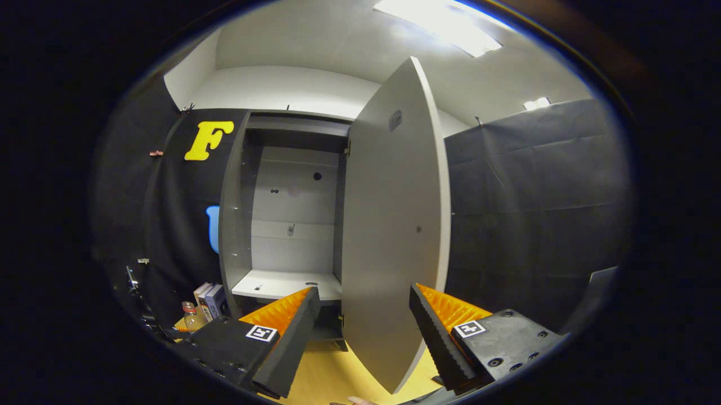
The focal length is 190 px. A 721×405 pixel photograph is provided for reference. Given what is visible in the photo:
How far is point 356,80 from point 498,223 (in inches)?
78.85

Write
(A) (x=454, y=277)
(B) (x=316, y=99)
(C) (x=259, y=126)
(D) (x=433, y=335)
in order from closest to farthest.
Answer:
1. (D) (x=433, y=335)
2. (C) (x=259, y=126)
3. (A) (x=454, y=277)
4. (B) (x=316, y=99)

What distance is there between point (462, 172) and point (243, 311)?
1.386m

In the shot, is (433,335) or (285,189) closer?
(433,335)

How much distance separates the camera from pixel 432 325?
0.255ft

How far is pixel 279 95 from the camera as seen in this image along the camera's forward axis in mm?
1130

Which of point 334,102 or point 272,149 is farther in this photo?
point 334,102

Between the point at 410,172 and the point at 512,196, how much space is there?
849mm

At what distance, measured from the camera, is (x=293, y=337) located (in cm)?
6.7

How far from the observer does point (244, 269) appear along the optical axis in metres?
0.516

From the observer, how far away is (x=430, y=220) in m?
0.201

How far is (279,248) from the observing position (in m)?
0.666

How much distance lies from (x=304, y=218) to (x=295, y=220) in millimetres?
39

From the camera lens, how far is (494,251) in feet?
2.397

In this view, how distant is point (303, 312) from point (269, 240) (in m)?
0.657

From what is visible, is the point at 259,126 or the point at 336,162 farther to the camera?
the point at 336,162

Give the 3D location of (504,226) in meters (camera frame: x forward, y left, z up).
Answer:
(0.714, -0.738, -0.115)

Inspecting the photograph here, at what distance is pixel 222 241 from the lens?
360 millimetres

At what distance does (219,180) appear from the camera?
75.3 cm

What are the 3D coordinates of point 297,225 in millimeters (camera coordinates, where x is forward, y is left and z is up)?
(704, 266, -89)

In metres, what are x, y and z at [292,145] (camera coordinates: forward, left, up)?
(0.680, 0.291, 0.293)

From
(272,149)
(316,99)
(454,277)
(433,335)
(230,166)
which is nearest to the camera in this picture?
(433,335)

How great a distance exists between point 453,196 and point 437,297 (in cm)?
110.5
